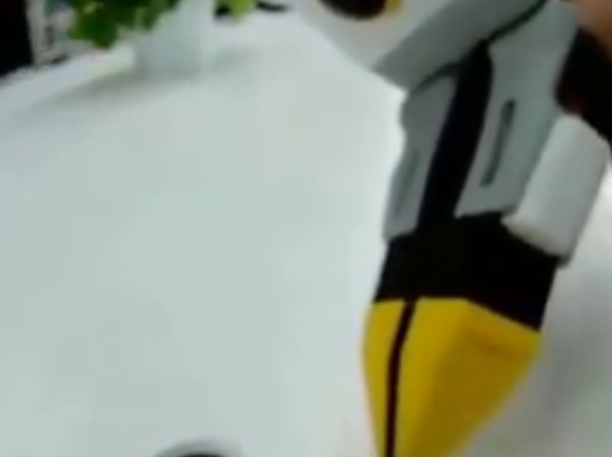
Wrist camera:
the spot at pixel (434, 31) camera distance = 5.5 inches.
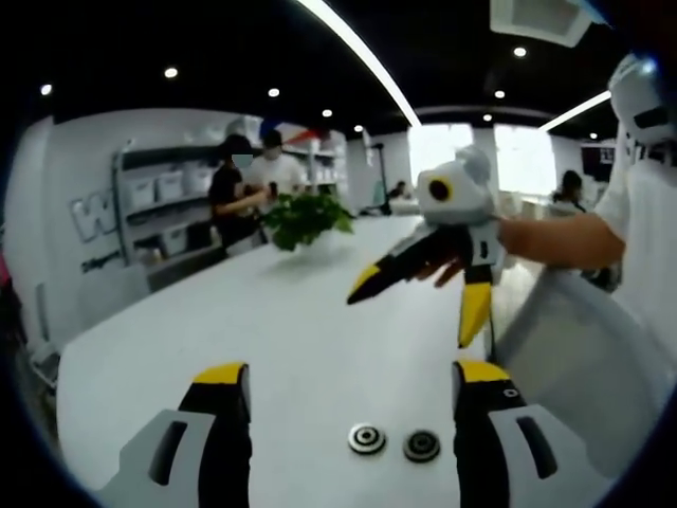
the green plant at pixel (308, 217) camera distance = 32.1 inches.
